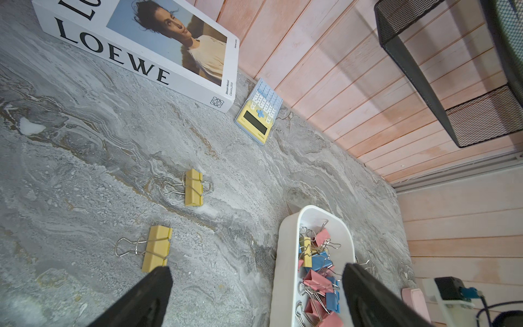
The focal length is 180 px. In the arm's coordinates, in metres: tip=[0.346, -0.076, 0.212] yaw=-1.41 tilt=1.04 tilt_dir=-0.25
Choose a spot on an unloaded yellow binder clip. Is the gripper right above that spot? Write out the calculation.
Unloaded yellow binder clip: at (155, 254)
Where the gripper would land: (173, 265)
Gap right in the picture ≈ -0.026 m
Gap up in the picture ≈ 0.012 m
Picture right, in the arm's axes = (cos(yaw), sin(yaw)) = (cos(-1.41), sin(-1.41)) = (0.160, -0.987)
Picture up, in the arm's axes = (-sin(yaw), cos(yaw)) = (0.987, 0.160)
Move = gap right × picture right + gap up × picture up = -0.026 × (0.160, -0.987) + 0.012 × (0.987, 0.160) = (0.008, 0.028) m
Goal = tip + move = (0.346, -0.076) + (0.008, 0.028) = (0.354, -0.048) m
Length of the move = √(0.008² + 0.028²) = 0.029 m
Lined up (within 0.02 m)? 0.029 ≥ 0.02, so no
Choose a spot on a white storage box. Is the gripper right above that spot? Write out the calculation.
White storage box: at (311, 216)
Where the gripper would land: (173, 265)
Gap right in the picture ≈ 0.237 m
Gap up in the picture ≈ 0.080 m
Picture right, in the arm's axes = (cos(yaw), sin(yaw)) = (cos(-1.41), sin(-1.41)) = (0.160, -0.987)
Picture up, in the arm's axes = (-sin(yaw), cos(yaw)) = (0.987, 0.160)
Move = gap right × picture right + gap up × picture up = 0.237 × (0.160, -0.987) + 0.080 × (0.987, 0.160) = (0.117, -0.221) m
Goal = tip + move = (0.346, -0.076) + (0.117, -0.221) = (0.463, -0.297) m
Length of the move = √(0.117² + (-0.221)²) = 0.250 m
Lined up (within 0.02 m)? 0.250 ≥ 0.02, so no
